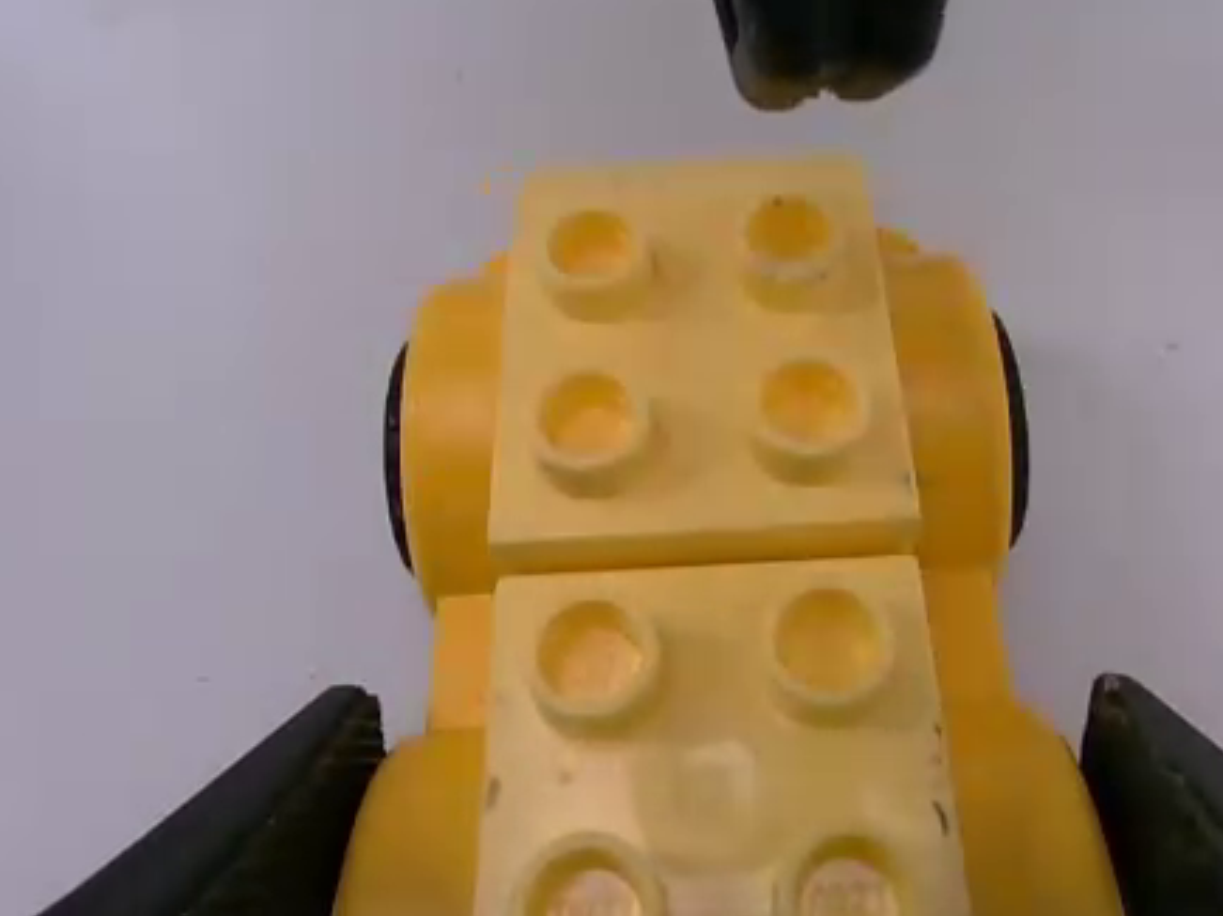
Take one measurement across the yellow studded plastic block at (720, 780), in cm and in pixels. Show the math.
Physical span ≈ 3.1 cm
Edge pixels: (486, 780), (948, 780)
Span in pixels = 948 − 486 = 462 px
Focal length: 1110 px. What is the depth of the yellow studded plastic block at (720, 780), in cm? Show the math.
Depth = focal length × physical span / span in pixels = 1110 × 3.1 / 462 = 7.4 cm
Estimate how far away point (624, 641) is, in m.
0.079
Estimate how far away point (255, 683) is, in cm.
11.8
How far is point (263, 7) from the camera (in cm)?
18.3
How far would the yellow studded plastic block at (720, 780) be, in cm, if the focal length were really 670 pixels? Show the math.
Depth = focal length × physical span / span in pixels = 670 × 3.1 / 462 = 4.5 cm
